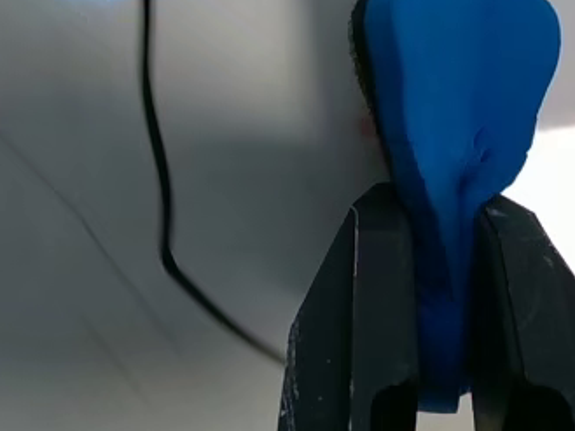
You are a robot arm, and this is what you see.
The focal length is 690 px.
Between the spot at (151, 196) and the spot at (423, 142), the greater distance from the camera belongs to the spot at (151, 196).
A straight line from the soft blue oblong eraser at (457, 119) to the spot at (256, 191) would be 0.043 metres long.
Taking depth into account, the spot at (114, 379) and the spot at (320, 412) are 0.074 metres apart.
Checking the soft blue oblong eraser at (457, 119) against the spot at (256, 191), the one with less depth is the soft blue oblong eraser at (457, 119).
